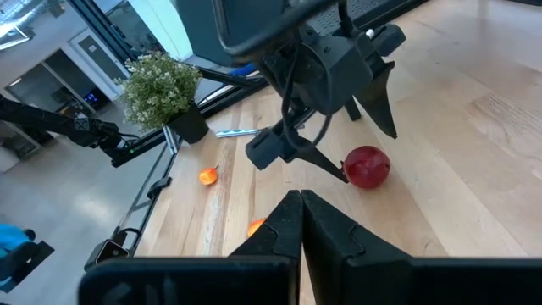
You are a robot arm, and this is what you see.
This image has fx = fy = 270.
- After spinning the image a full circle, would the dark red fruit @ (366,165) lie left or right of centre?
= right
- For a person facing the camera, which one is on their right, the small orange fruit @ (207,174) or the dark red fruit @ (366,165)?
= the small orange fruit
